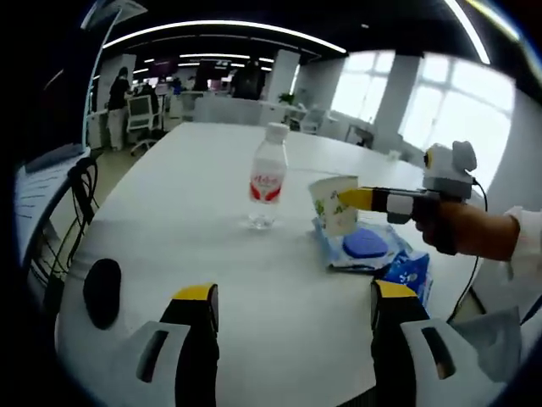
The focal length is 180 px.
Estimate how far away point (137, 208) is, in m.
0.269
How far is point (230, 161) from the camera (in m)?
0.519
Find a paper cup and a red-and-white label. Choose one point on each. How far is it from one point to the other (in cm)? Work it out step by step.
Paper cup: pixel (337, 218), depth: about 24.2 cm
Red-and-white label: pixel (266, 186), depth: about 26.0 cm
Gap in the image plane: about 11.0 cm
Depth gap = 26.0 - 24.2 = 1.8 cm
Distance = sqrt(gap in the image plane^2 + depth gap^2) = sqrt(11.0^2 + 1.8^2) = 11.1 cm
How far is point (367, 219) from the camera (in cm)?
43.0
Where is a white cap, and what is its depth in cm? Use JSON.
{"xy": [277, 131], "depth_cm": 22.6}
